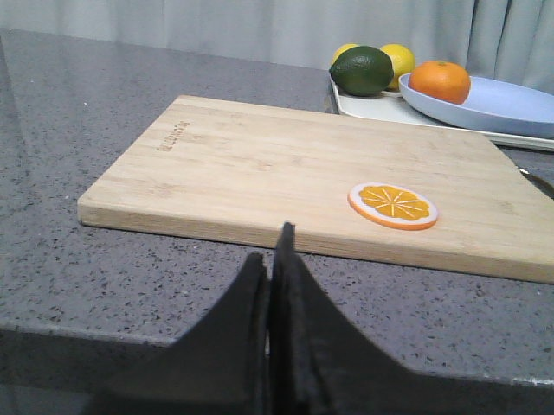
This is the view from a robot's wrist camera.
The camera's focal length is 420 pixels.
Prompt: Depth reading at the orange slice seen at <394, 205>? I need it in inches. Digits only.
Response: 11.1

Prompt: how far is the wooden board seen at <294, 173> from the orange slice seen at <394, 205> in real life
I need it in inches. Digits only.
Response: 3.1

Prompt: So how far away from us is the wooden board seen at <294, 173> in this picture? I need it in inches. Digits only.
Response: 12.5

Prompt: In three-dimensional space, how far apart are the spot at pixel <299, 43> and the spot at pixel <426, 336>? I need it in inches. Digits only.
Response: 24.9

